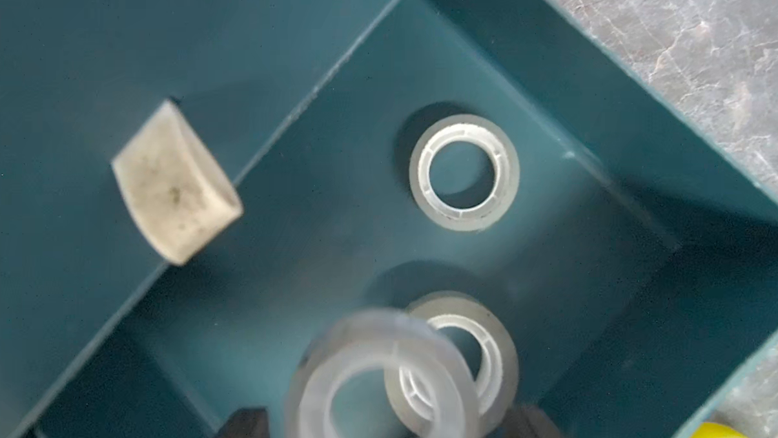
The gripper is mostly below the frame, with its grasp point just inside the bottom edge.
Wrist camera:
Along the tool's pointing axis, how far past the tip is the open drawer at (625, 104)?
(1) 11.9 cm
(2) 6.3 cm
(2) 6.3 cm
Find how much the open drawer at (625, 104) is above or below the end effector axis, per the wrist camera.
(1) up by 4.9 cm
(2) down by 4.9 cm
(1) up by 4.9 cm
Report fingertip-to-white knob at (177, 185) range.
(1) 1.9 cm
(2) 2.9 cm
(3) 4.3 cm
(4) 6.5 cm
(4) 6.5 cm
